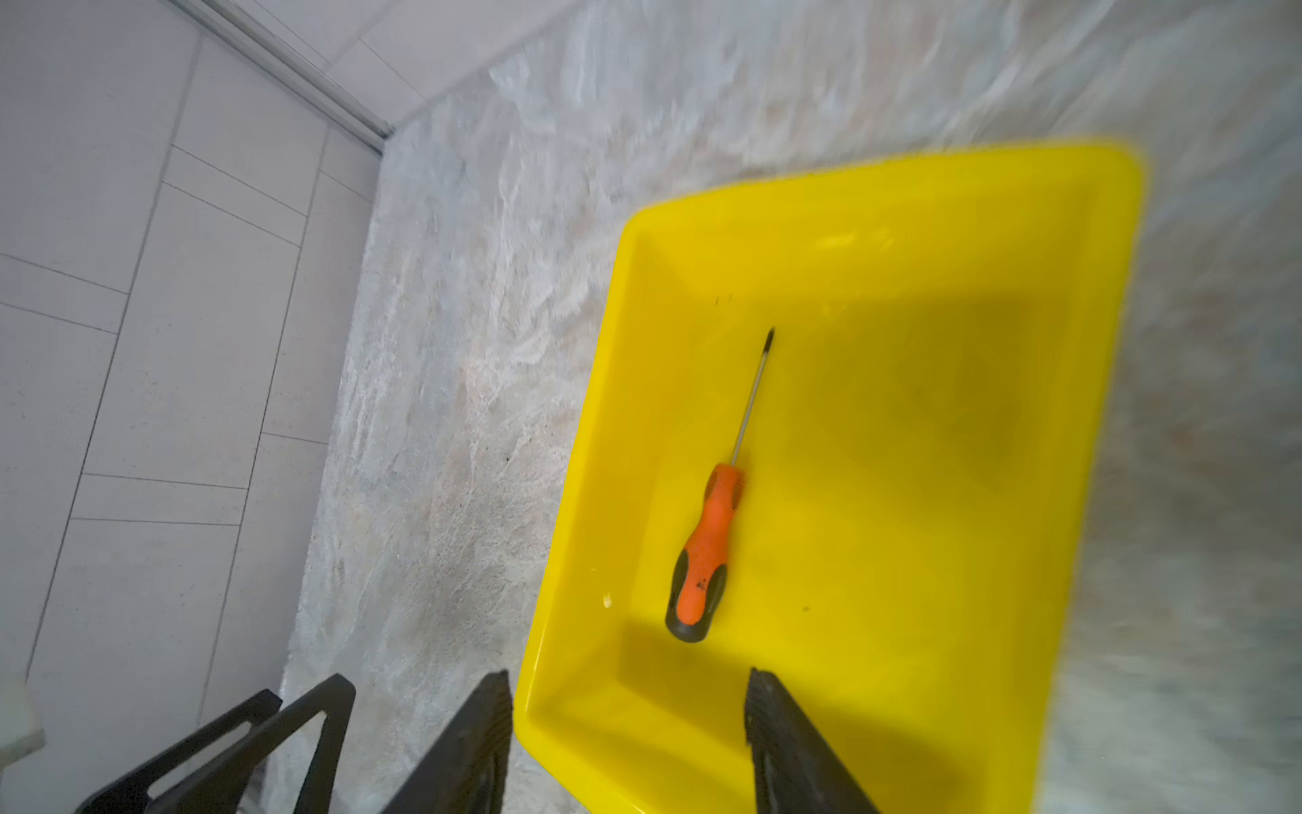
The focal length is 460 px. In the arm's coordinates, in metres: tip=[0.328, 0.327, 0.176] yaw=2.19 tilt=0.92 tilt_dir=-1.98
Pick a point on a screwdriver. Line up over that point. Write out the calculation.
Screwdriver: pixel (711, 537)
Going straight down, the gripper lands at: (809, 618)
Offset right in the picture ≈ -0.041 m
Offset up in the picture ≈ 0.035 m
Picture right, in the arm's axes = (cos(yaw), sin(yaw)) = (cos(2.19), sin(2.19)) = (-0.580, 0.814)
Picture up, in the arm's axes = (-sin(yaw), cos(yaw)) = (-0.814, -0.580)
Move = offset right * picture right + offset up * picture up = -0.041 * (-0.580, 0.814) + 0.035 * (-0.814, -0.580) = (-0.005, -0.054) m
Target = tip + move = (0.328, 0.327) + (-0.005, -0.054) = (0.323, 0.273) m
Distance to move = sqrt((-0.005)^2 + (-0.054)^2) = 0.054 m
Lined up before moving (within 0.02 m)? 0.054 >= 0.02, so no
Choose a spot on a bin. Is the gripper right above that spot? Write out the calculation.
Bin: pixel (881, 494)
Going straight down, the gripper lands at: (809, 618)
Offset right in the picture ≈ 0.039 m
Offset up in the picture ≈ 0.052 m
Picture right, in the arm's axes = (cos(yaw), sin(yaw)) = (cos(2.19), sin(2.19)) = (-0.580, 0.814)
Picture up, in the arm's axes = (-sin(yaw), cos(yaw)) = (-0.814, -0.580)
Move = offset right * picture right + offset up * picture up = 0.039 * (-0.580, 0.814) + 0.052 * (-0.814, -0.580) = (-0.065, 0.002) m
Target = tip + move = (0.328, 0.327) + (-0.065, 0.002) = (0.263, 0.329) m
Distance to move = sqrt((-0.065)^2 + 0.002^2) = 0.065 m
Lined up (within 0.02 m)? 0.065 >= 0.02, so no
